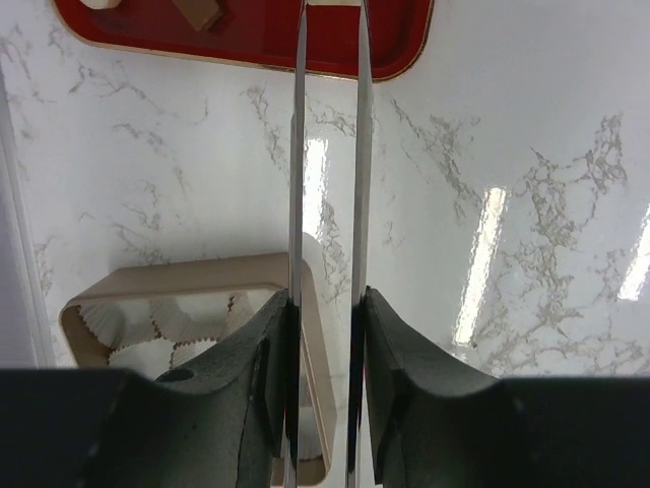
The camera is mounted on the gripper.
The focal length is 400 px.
Does the direction the gripper faces take it within 0.8 in of the red tray located at [256, 35]? True or false? false
Is the gripper to the left of the tan box located at [265, 271] in the image? True or false? false
